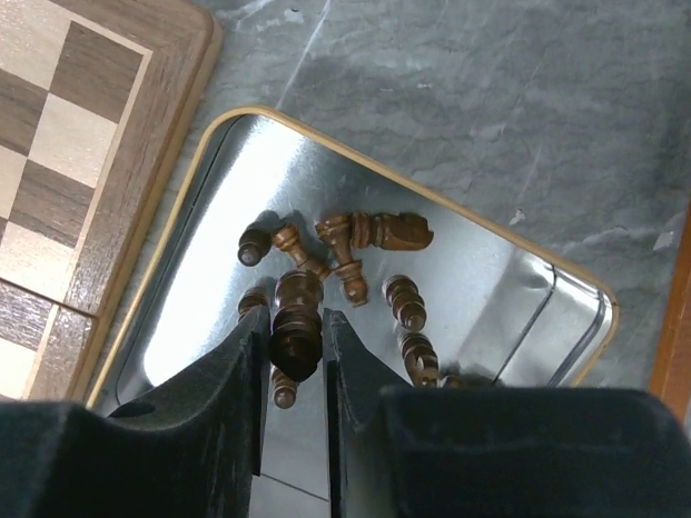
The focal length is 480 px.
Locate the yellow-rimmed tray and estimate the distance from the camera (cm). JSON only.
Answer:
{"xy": [505, 272], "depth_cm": 25.0}

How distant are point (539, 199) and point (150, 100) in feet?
0.614

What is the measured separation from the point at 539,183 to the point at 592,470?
231mm

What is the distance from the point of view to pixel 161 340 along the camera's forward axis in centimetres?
24.7

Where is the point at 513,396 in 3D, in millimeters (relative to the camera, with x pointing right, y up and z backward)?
(12, -10, -35)

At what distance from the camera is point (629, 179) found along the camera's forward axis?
9.66 inches

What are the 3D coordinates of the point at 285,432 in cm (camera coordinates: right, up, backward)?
(-3.4, -9.7, -26.8)

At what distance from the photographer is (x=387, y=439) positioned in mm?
43

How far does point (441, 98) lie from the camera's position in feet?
0.748

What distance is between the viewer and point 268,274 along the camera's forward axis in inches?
9.51

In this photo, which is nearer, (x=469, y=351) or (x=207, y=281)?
(x=207, y=281)

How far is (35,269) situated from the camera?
0.689 ft

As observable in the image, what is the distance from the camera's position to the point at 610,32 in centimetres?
22.6

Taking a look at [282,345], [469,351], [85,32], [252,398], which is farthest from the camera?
[469,351]

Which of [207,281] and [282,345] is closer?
[282,345]

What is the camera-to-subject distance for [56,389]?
0.227 meters

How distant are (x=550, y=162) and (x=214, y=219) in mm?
166

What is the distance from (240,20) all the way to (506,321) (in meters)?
0.197
